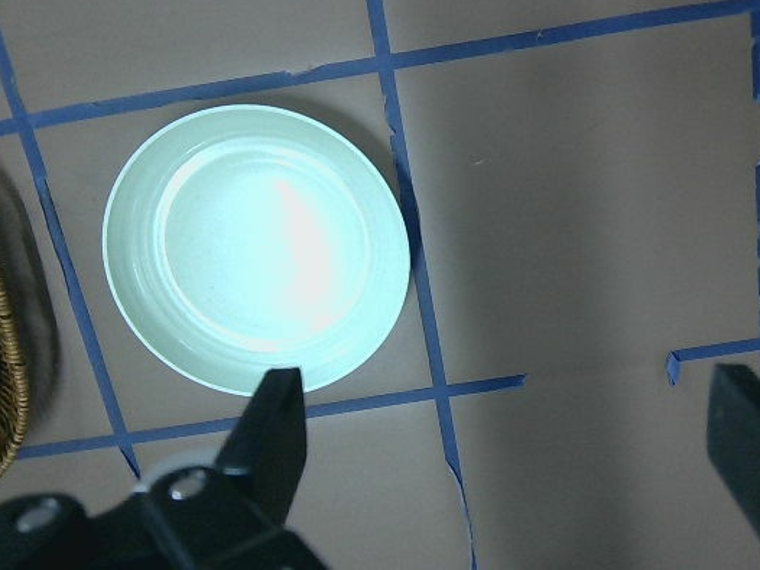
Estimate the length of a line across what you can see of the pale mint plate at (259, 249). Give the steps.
Actual size ≈ 19.8 cm
Opposite edges: (101, 250), (409, 250)
Size in the image = 409 - 101 = 308 px
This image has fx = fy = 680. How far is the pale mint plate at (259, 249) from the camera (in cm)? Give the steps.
Distance = focal length * actual size / size in the image = 680 * 19.8 / 308 = 43.7 cm
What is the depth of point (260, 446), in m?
0.114
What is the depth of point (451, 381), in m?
0.492
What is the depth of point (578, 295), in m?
0.476
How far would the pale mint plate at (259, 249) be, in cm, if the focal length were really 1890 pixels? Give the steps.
Distance = focal length * actual size / size in the image = 1890 * 19.8 / 308 = 121.5 cm
